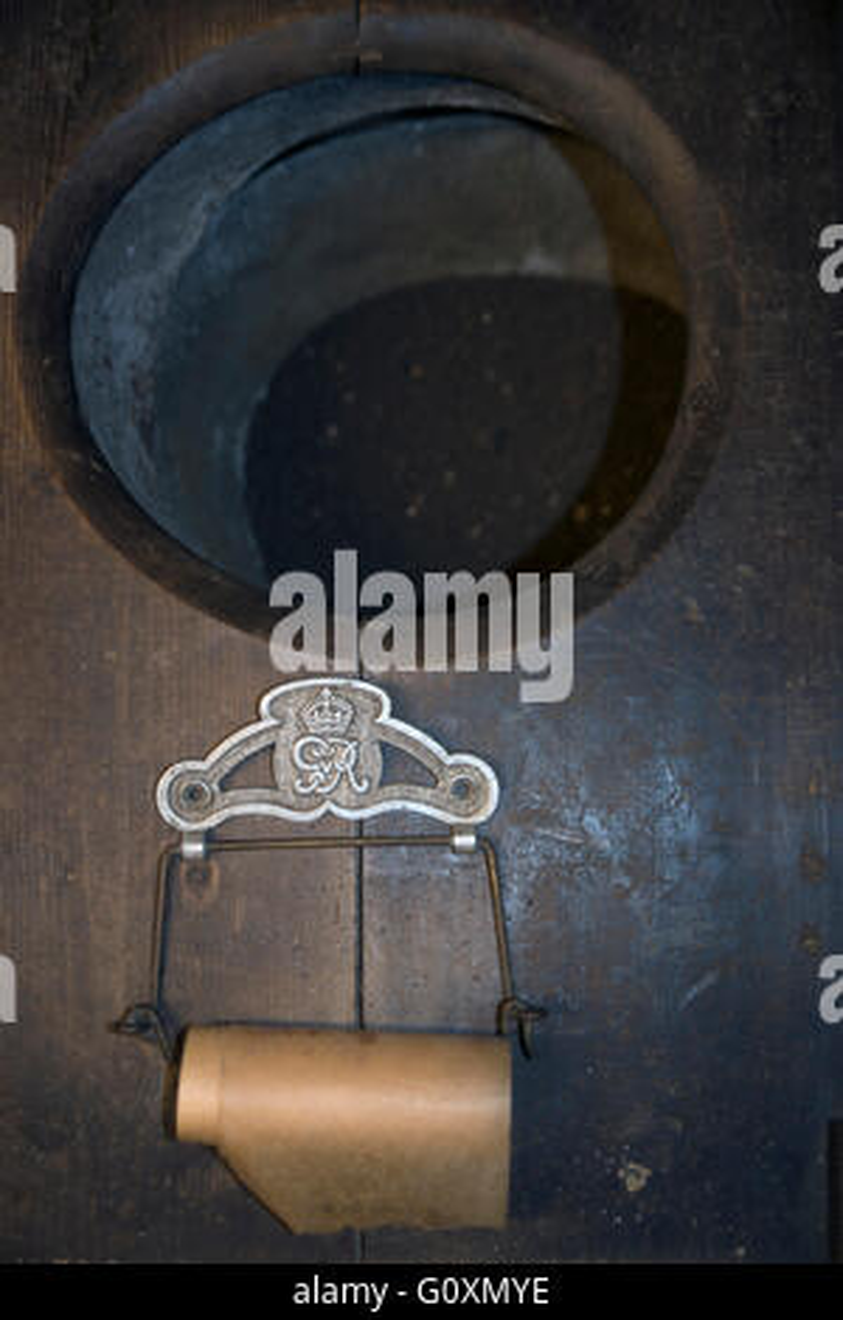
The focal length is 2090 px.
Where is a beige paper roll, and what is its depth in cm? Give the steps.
Pixel: (355, 1124)
Edges: (178, 1093), (507, 1150)
Size in pixels = √((507 - 178)² + (1150 - 1093)²) = 334 px
True size ≈ 10.8 cm
Depth = focal length × true size / size in pixels = 2090 × 10.8 / 334 = 67.6 cm
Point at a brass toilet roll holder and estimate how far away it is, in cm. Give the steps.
Pixel: (330, 1065)
Edges: (302, 683), (369, 1223)
Size in pixels = √((369 - 302)² + (1223 - 683)²) = 544 px
True size ≈ 17.7 cm
Depth = focal length × true size / size in pixels = 2090 × 17.7 / 544 = 68.0 cm
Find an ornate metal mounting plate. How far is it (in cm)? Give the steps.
Pixel: (327, 765)
Edges: (164, 773), (484, 762)
Size in pixels = √((484 - 164)² + (773 - 762)²) = 320 px
True size ≈ 11.0 cm
Depth = focal length × true size / size in pixels = 2090 × 11.0 / 320 = 71.8 cm
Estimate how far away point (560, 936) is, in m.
0.71
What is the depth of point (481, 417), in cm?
90.8
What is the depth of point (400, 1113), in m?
0.68
